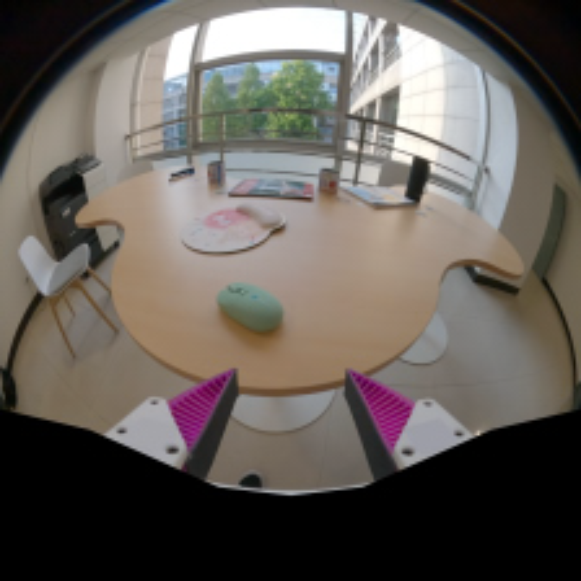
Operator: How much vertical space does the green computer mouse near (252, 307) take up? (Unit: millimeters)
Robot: In this pose, the height of the green computer mouse near (252, 307) is 34 millimetres.
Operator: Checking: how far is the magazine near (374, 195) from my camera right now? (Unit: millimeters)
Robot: The magazine near (374, 195) is at a depth of 751 millimetres.
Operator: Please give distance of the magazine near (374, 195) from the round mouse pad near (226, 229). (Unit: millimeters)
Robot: The direct distance between the magazine near (374, 195) and the round mouse pad near (226, 229) works out to 565 millimetres.
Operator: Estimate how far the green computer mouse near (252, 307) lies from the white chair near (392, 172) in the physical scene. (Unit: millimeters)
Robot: The estimated distance from the green computer mouse near (252, 307) to the white chair near (392, 172) is 1653 millimetres.
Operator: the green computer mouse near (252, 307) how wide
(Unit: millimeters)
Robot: The breadth of the green computer mouse near (252, 307) is about 48 millimetres.
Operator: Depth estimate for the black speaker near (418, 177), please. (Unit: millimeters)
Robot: From the lens, the black speaker near (418, 177) is about 767 millimetres away.
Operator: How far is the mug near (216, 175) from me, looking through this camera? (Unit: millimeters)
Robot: From where the picture was taken, the mug near (216, 175) is about 771 millimetres away.
